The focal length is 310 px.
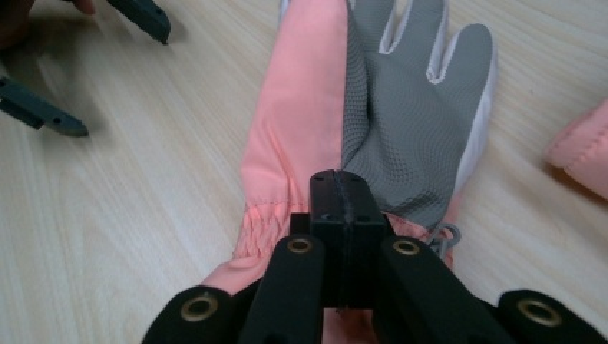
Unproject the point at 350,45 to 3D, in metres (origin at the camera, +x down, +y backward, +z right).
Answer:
(-0.058, -0.142, 0.021)

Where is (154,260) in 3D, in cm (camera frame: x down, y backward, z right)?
(4.2, -14.8, -7.1)

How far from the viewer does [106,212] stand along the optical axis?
16.2 cm

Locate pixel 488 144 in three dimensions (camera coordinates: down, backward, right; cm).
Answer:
(-1.4, -15.5, 9.3)

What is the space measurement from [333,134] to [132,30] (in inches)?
7.38

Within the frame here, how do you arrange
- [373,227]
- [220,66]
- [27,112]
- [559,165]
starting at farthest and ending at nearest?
1. [220,66]
2. [27,112]
3. [559,165]
4. [373,227]

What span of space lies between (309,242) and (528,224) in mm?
118

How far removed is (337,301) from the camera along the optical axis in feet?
0.259

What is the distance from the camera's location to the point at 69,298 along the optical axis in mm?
144

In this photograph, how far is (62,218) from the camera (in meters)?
0.164

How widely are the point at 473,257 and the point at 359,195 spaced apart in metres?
0.079

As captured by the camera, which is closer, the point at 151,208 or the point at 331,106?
the point at 331,106

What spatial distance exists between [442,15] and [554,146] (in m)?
0.102

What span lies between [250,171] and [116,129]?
0.333 ft

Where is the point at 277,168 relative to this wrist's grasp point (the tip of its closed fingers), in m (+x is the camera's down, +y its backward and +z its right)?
(-0.008, -0.024, -0.020)

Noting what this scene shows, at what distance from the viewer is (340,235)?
0.251 ft

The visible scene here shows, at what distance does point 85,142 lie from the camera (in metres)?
0.185

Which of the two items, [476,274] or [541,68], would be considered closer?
[476,274]

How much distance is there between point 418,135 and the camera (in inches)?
5.00

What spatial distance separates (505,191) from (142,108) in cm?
20.5

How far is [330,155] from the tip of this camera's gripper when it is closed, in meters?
0.024

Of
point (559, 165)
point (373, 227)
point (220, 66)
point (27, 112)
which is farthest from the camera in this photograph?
point (220, 66)

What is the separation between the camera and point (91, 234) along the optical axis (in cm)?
15.8

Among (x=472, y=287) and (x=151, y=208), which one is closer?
(x=472, y=287)

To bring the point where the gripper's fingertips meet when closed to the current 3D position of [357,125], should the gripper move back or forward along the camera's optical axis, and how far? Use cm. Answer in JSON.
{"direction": "forward", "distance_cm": 2.2}

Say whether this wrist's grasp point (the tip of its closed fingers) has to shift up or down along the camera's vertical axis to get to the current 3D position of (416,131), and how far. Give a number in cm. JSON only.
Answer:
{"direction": "up", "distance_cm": 2.3}

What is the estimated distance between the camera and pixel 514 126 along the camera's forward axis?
158mm
